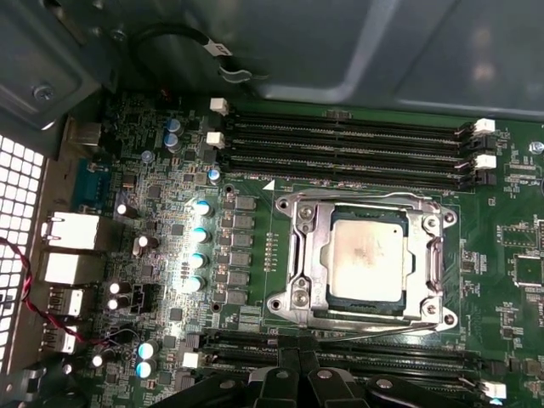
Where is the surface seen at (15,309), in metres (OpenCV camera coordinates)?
(-0.115, 0.045, 0.149)

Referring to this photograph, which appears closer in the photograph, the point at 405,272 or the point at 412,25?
the point at 412,25

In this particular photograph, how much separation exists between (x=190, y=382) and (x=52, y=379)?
0.07 metres

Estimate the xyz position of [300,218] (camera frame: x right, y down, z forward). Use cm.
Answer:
(1.6, 0.6, 18.6)

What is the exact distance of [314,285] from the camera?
0.584 feet

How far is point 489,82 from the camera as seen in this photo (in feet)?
0.56

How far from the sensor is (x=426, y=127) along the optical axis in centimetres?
19.6

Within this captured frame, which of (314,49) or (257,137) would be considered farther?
(257,137)

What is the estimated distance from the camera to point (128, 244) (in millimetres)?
189

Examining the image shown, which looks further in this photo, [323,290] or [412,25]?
[323,290]

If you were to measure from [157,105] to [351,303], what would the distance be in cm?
16.1

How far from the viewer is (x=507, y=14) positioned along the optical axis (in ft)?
0.41

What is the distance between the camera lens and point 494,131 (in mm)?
200

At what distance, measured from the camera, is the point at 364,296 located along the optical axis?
177 mm

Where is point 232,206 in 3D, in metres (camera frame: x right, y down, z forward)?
(-0.022, -0.001, 0.191)

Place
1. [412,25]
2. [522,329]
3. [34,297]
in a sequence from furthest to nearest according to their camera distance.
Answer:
[522,329] → [34,297] → [412,25]

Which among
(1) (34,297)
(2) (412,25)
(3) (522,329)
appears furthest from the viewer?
(3) (522,329)

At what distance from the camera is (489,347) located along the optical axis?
17.9cm

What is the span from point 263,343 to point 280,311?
19mm

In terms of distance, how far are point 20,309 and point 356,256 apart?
0.16 metres

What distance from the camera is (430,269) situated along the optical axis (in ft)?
0.59

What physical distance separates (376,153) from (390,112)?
0.090 feet
